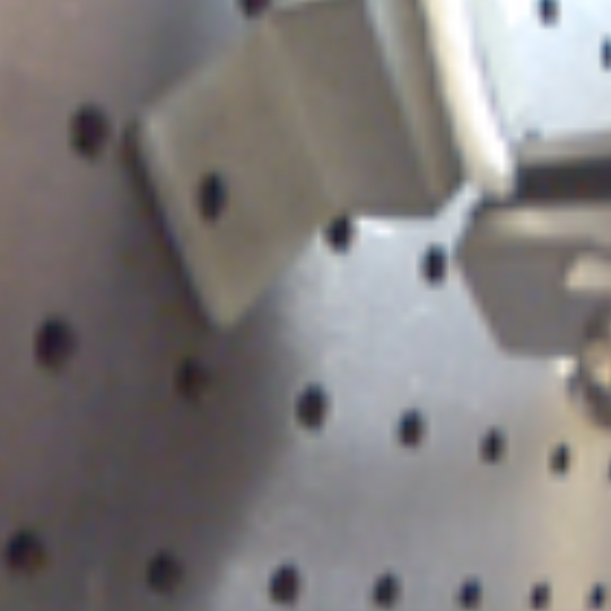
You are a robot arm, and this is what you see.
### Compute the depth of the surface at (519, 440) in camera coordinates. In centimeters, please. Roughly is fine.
Close to 20 centimeters.

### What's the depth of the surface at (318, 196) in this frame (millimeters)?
Around 160 millimeters.

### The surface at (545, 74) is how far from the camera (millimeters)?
It's roughly 199 millimeters from the lens.

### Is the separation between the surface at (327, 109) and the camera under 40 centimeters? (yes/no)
Yes

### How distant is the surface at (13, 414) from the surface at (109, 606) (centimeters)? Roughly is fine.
Close to 3 centimeters.

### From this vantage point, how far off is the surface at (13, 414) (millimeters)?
That's 132 millimeters.

